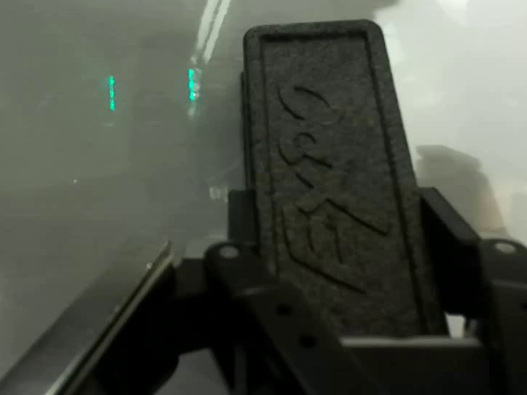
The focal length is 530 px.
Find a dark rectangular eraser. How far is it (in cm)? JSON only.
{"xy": [326, 151], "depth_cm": 16.8}
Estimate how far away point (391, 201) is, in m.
0.160
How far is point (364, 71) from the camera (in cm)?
18.5
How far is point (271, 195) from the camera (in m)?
0.160
